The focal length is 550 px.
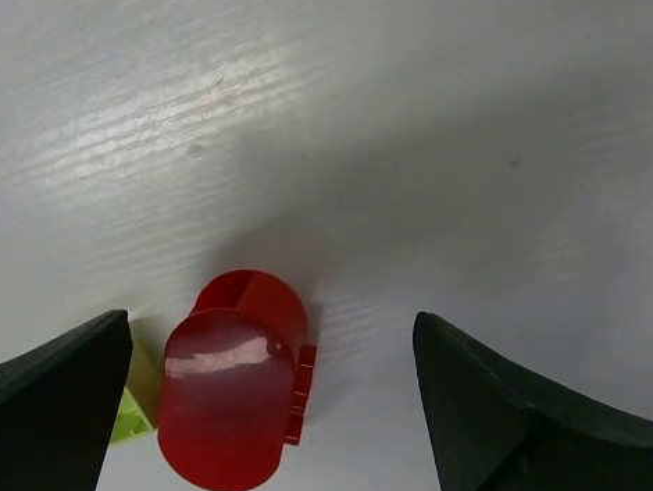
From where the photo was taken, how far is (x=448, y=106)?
0.156 m

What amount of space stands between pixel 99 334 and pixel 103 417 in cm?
2.1

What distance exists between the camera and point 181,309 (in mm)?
180

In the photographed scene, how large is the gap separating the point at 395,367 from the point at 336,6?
0.367 ft

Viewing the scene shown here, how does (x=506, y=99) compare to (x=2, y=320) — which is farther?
(x=2, y=320)

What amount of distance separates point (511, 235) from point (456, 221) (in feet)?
0.056

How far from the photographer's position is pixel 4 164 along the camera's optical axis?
0.557ft

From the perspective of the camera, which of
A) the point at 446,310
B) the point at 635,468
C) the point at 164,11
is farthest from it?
the point at 446,310

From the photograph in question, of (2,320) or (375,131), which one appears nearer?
(375,131)

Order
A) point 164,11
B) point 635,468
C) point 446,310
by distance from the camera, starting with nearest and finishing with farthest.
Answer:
point 635,468 → point 164,11 → point 446,310

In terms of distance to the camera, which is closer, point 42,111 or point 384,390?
point 42,111

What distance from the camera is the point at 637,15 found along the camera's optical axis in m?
0.146

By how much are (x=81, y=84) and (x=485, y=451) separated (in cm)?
14.7

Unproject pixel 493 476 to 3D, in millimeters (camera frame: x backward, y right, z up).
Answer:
(-92, 28, -39)

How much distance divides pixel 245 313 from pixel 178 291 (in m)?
0.043

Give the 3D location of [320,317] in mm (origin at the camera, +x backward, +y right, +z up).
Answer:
(-178, -2, -24)

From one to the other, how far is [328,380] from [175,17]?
12.3cm

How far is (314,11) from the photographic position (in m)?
0.151

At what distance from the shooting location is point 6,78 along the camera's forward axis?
0.530 ft

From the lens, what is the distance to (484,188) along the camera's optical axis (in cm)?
16.2

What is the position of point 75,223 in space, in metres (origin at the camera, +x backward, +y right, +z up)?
(-0.174, -0.082, 0.007)

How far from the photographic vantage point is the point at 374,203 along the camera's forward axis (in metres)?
0.166

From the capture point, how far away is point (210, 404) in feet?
0.498
